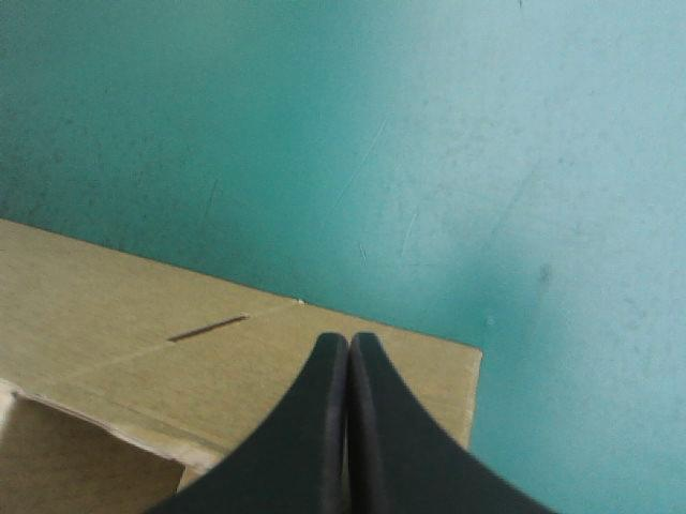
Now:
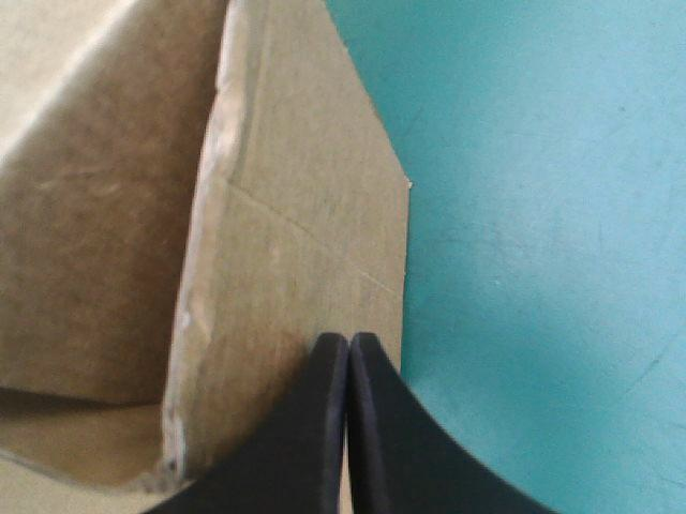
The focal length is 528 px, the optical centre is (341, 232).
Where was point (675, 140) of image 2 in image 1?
[397, 167]
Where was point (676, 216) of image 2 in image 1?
[410, 224]
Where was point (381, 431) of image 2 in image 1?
on the gripper
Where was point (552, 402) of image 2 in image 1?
hidden
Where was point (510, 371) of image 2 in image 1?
hidden
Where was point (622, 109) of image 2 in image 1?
[356, 151]
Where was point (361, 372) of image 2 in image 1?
on the gripper
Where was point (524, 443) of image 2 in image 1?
hidden
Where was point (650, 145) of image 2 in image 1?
[381, 174]
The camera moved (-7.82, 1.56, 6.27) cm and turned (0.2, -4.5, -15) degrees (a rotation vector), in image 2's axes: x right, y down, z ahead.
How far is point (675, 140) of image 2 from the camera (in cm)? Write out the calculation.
Match in image 1: (397, 167)
Lens distortion: small
With the camera's turn undone = (397, 167) rotated by (-0.2, 4.5, 15) degrees = (454, 190)
Parallax in x = 454 - 675 = -221 px
Pixels from centre = 454 - 341 = 113 px
Depth = (focal length · move right - pixels from centre · move ahead) / parallax = (528 · (-7.82) - 113 · 6.27) / (-221) = (-4128.96 - 708.51) / (-221) = -4837.47 / (-221) = 21.9 cm
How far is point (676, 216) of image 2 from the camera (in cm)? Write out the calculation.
Match in image 1: (410, 224)
Lens distortion: small
With the camera's turn undone = (410, 224) rotated by (-0.2, 4.5, 15) degrees = (452, 250)
Parallax in x = 452 - 676 = -224 px
Pixels from centre = 452 - 341 = 111 px
Depth = (focal length · move right - pixels from centre · move ahead) / parallax = (528 · (-7.82) - 111 · 6.27) / (-224) = (-4128.96 - 695.97) / (-224) = -4824.93 / (-224) = 21.5 cm
